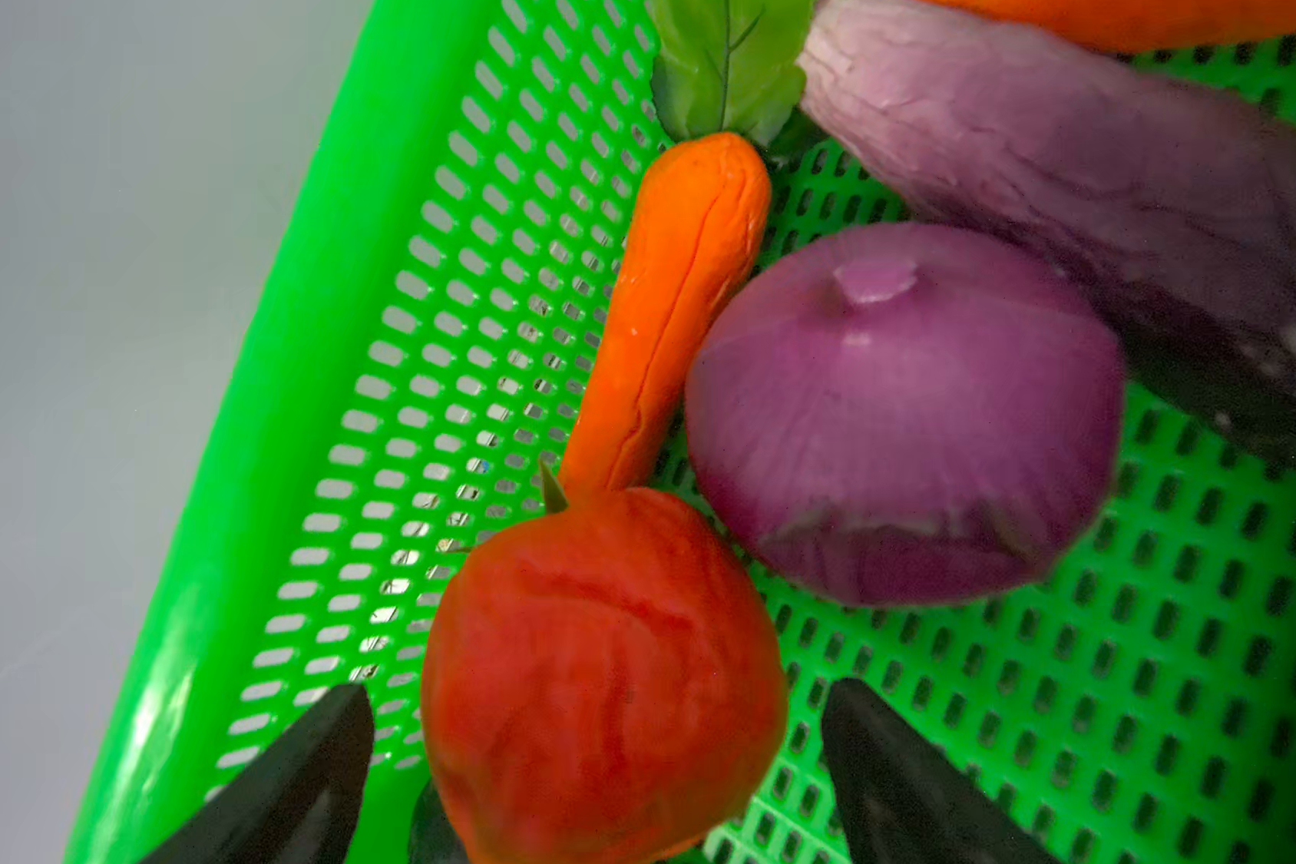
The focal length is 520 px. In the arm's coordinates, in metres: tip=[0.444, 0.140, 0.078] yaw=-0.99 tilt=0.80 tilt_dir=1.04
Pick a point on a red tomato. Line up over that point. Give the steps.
Red tomato: at (606, 620)
Spot straight below the gripper: (580, 719)
Gap right in the picture ≈ 0.009 m
Gap up in the picture ≈ 0.018 m
Picture right, in the arm's axes = (cos(yaw), sin(yaw)) = (cos(-0.99), sin(-0.99)) = (0.549, -0.836)
Picture up, in the arm's axes = (-sin(yaw), cos(yaw)) = (0.836, 0.549)
Move = gap right · picture right + gap up · picture up = 0.009 · (0.549, -0.836) + 0.018 · (0.836, 0.549) = (0.020, 0.002) m
Goal = tip + move = (0.444, 0.140) + (0.020, 0.002) = (0.464, 0.142) m
Length of the move = √(0.020² + 0.002²) = 0.02010 m
Lined up before moving (within 0.02 m)? 0.02010 ≥ 0.02, so no
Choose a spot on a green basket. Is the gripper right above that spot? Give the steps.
Green basket: at (333, 286)
Spot straight below the gripper: (580, 719)
Gap right in the picture ≈ -0.040 m
Gap up in the picture ≈ 0.076 m
Picture right, in the arm's axes = (cos(yaw), sin(yaw)) = (cos(-0.99), sin(-0.99)) = (0.549, -0.836)
Picture up, in the arm's axes = (-sin(yaw), cos(yaw)) = (0.836, 0.549)
Move = gap right · picture right + gap up · picture up = -0.040 · (0.549, -0.836) + 0.076 · (0.836, 0.549) = (0.042, 0.075) m
Goal = tip + move = (0.444, 0.140) + (0.042, 0.075) = (0.486, 0.215) m
Length of the move = √(0.042² + 0.075²) = 0.086 m
Lined up (within 0.02 m)? 0.086 ≥ 0.02, so no
